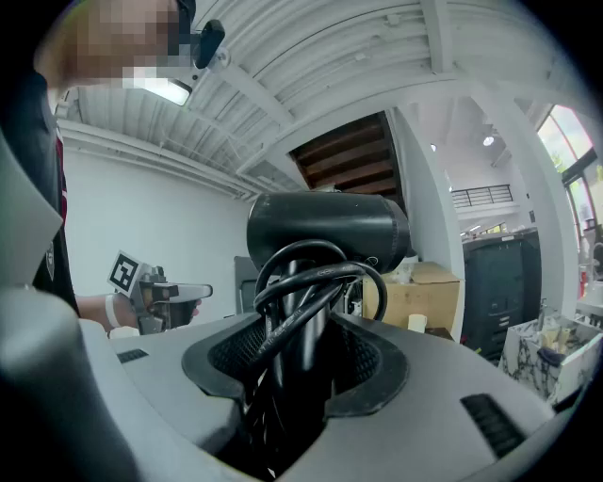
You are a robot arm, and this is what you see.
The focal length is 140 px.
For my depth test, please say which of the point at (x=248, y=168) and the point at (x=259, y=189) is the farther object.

The point at (x=259, y=189)

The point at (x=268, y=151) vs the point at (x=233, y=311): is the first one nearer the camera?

Yes

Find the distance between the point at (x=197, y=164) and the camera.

~4.8 feet

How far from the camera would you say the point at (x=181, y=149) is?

~4.8 feet

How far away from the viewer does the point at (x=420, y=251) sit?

~5.0 feet

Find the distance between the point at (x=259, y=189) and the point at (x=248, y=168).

~1.8 feet

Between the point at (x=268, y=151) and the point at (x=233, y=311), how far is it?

~8.0 feet

